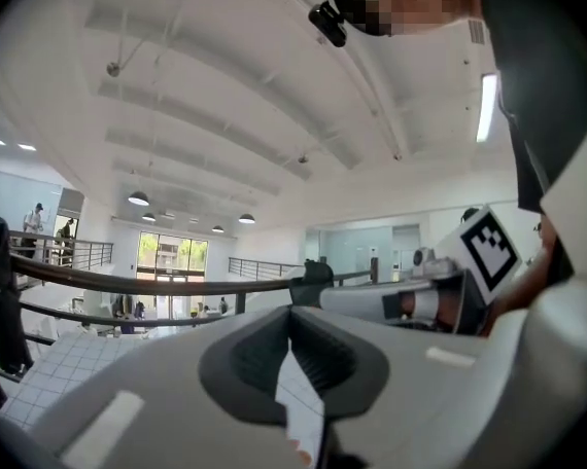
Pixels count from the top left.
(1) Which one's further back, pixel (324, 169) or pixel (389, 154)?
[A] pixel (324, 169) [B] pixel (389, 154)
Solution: [A]
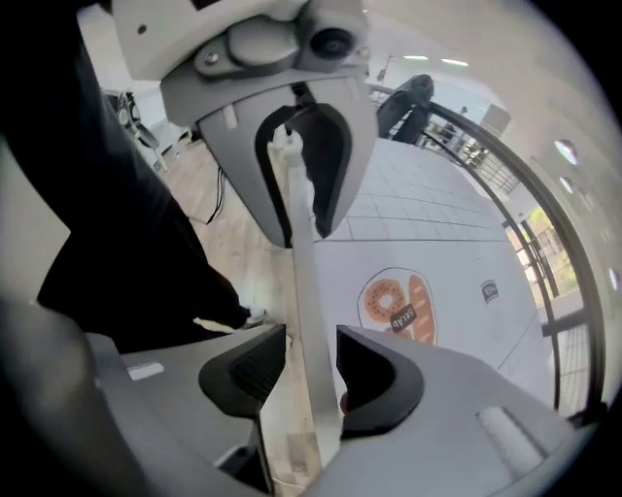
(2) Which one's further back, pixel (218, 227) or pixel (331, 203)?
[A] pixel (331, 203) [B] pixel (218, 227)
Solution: [B]
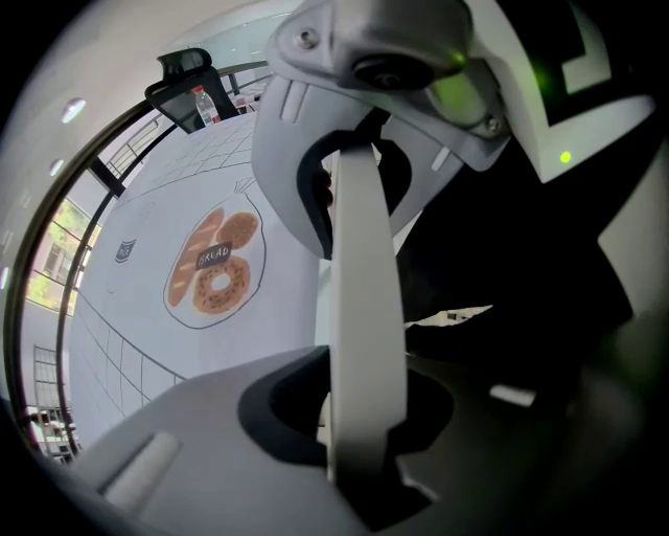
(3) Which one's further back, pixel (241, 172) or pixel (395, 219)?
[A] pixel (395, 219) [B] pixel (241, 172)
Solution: [B]
